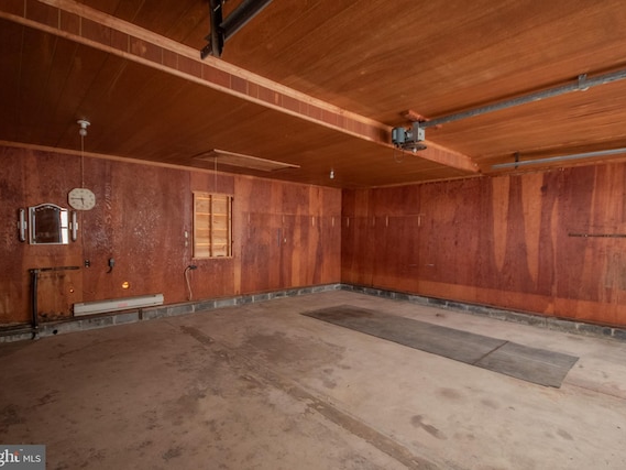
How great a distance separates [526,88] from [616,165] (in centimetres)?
346

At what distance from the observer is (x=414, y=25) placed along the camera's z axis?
1.91 meters

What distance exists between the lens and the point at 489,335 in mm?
4738

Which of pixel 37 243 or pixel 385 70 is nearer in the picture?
pixel 385 70

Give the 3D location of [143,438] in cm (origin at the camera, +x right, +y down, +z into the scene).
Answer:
(-121, 146, 231)

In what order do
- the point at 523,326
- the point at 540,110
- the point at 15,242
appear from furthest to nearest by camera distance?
the point at 523,326 → the point at 15,242 → the point at 540,110

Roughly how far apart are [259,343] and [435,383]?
7.26ft

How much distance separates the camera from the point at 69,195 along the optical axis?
4.82m

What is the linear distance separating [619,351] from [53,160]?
8.30m

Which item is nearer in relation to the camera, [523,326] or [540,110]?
[540,110]

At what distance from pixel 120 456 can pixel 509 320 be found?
5.96 meters

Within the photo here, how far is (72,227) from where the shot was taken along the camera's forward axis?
4.86 metres

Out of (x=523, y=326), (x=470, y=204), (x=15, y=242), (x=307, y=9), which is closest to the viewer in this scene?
(x=307, y=9)

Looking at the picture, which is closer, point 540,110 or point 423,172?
point 540,110

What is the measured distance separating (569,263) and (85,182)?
7843 millimetres

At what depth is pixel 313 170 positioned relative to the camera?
5.90m

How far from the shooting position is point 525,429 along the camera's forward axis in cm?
241

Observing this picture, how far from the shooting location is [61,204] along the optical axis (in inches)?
189

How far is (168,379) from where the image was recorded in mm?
3217

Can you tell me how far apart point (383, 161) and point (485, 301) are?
11.4 ft

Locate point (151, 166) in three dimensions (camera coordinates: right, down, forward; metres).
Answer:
(-2.79, -1.18, 5.57)

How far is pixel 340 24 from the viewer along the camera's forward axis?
192 cm

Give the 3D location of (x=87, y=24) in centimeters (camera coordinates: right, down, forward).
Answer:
(-135, -126, 194)
